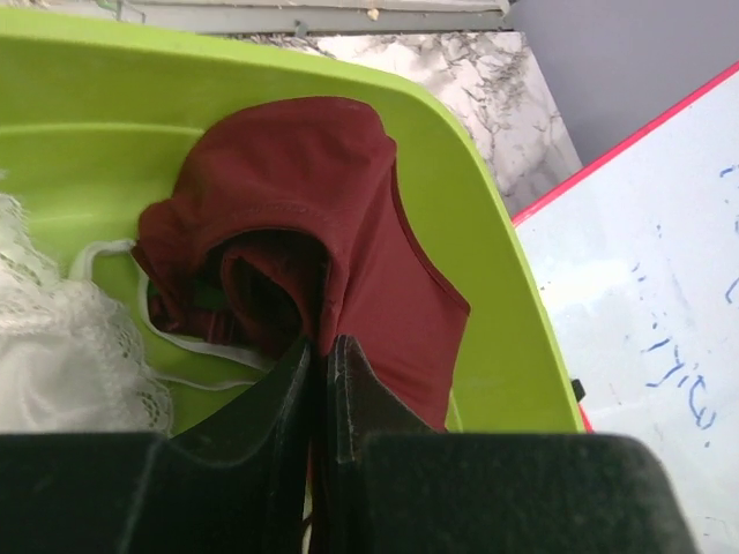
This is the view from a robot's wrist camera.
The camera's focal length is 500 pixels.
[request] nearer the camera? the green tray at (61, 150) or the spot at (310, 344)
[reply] The spot at (310, 344).
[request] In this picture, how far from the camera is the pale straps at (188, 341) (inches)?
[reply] 8in.
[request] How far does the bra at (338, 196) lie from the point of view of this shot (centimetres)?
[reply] 15cm.
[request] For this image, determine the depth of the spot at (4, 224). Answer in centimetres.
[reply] 13cm.
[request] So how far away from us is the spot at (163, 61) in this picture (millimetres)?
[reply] 151mm.
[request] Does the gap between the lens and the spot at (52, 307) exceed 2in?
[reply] Yes.
